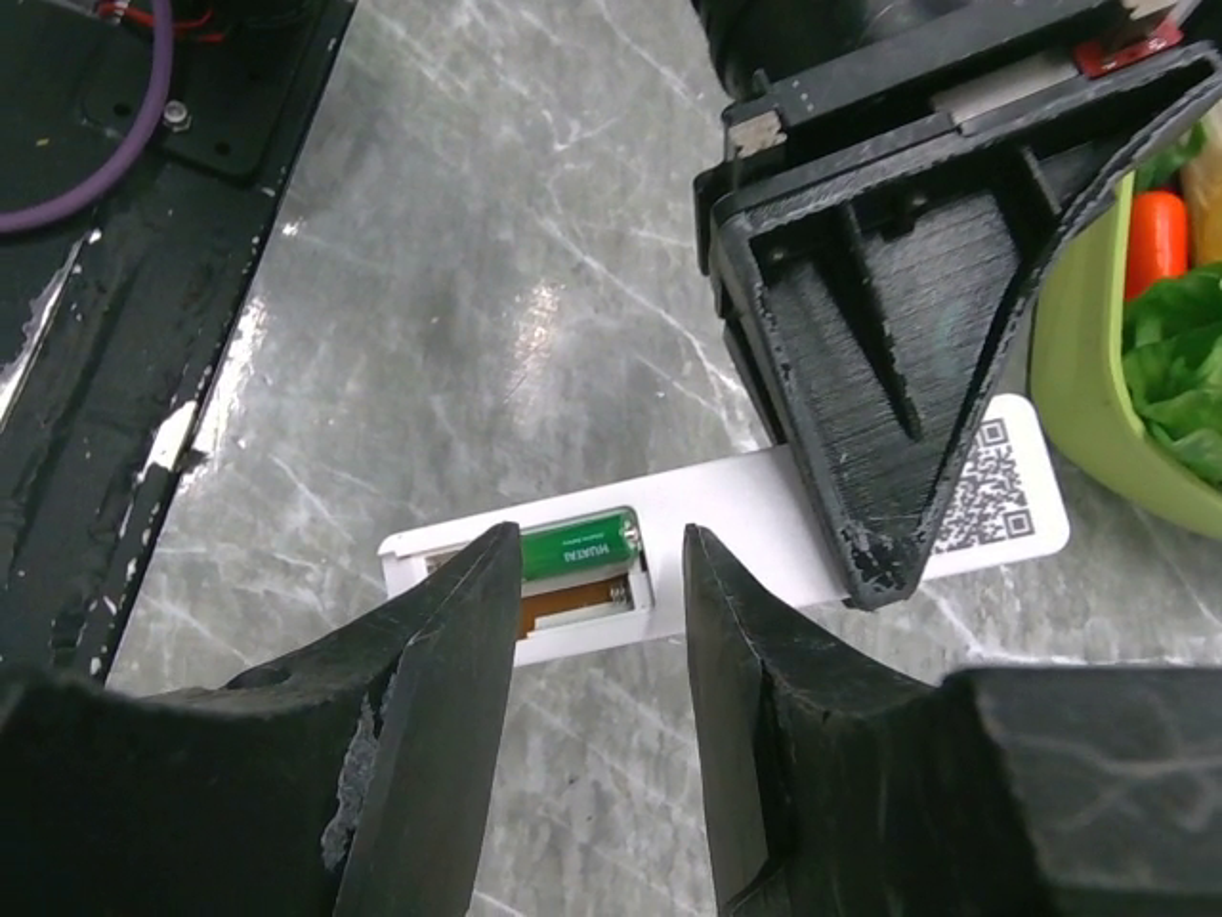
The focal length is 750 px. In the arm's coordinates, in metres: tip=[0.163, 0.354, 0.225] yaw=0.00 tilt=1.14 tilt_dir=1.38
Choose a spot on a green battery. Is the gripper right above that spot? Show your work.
Green battery: pixel (608, 539)
Where the gripper would land: (570, 555)
Gap right in the picture ~ 0.007 m
Gap up in the picture ~ 0.004 m
Picture right, in the arm's axes = (cos(yaw), sin(yaw)) = (cos(0.00), sin(0.00)) = (1.000, 0.000)
Picture up, in the arm's axes = (-sin(yaw), cos(yaw)) = (0.000, 1.000)
Move = gap right * picture right + gap up * picture up = 0.007 * (1.000, 0.000) + 0.004 * (0.000, 1.000) = (0.007, 0.004) m
Goal = tip + move = (0.163, 0.354) + (0.007, 0.004) = (0.170, 0.358) m
Length of the move = sqrt(0.007**2 + 0.004**2) = 0.008 m
Lined up (within 0.02 m)? 0.008 < 0.02, so yes
